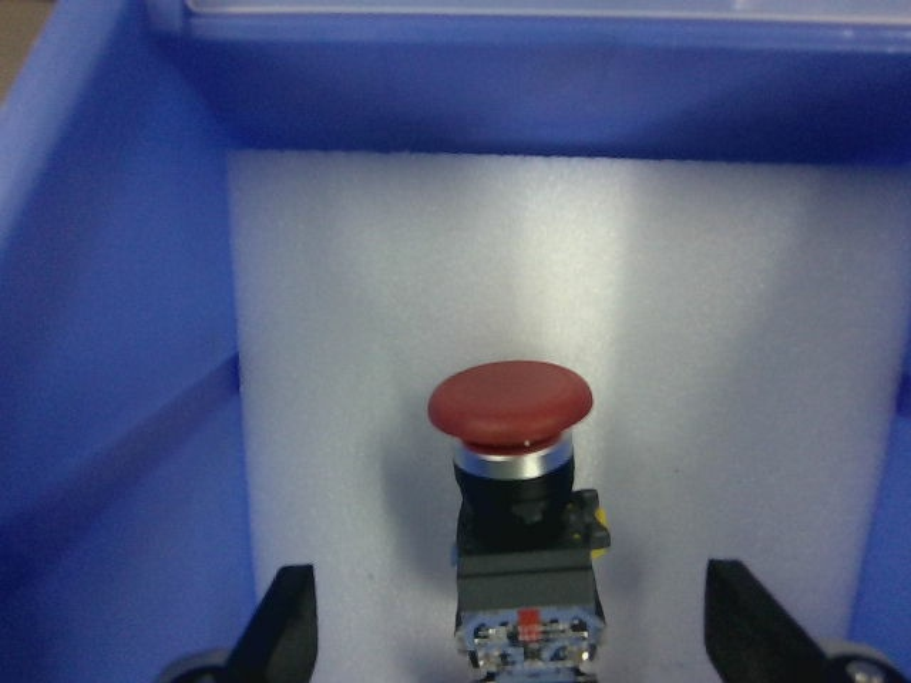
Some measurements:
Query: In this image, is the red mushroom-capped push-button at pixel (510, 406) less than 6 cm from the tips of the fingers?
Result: Yes
